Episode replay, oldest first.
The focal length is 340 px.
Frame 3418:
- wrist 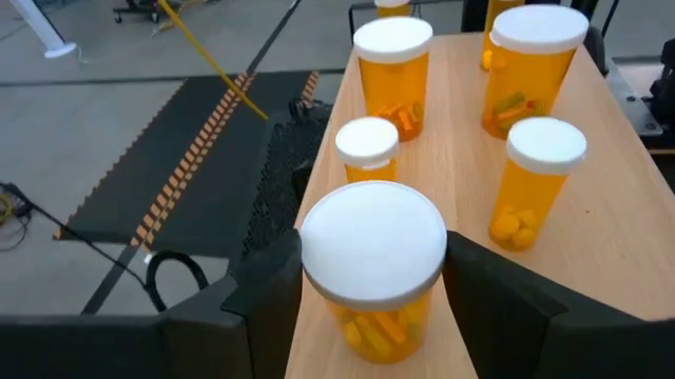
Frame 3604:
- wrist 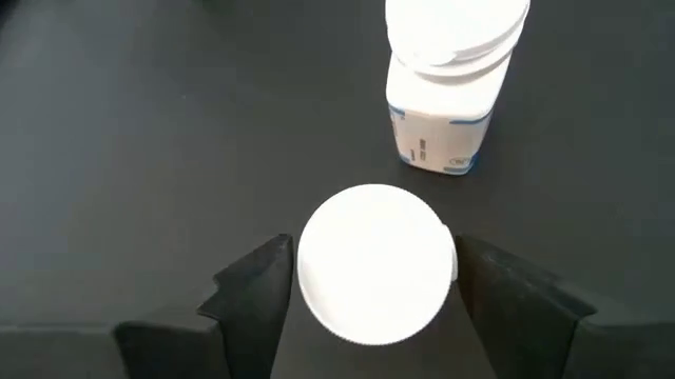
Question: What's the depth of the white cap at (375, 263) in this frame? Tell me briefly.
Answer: Looks like 9.8 centimetres.

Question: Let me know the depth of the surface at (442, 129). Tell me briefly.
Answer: Approximately 11.9 centimetres.

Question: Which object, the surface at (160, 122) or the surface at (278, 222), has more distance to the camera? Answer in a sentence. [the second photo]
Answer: My answer is the surface at (160, 122).

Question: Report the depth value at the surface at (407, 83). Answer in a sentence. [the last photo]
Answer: Its depth is about 10.8 centimetres.

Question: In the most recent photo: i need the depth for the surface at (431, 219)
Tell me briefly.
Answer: Approximately 9.7 centimetres.

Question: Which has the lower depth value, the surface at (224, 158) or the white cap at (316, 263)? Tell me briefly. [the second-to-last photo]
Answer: Going with the white cap at (316, 263).

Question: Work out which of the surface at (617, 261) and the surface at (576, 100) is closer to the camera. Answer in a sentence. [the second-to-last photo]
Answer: That's the surface at (617, 261).

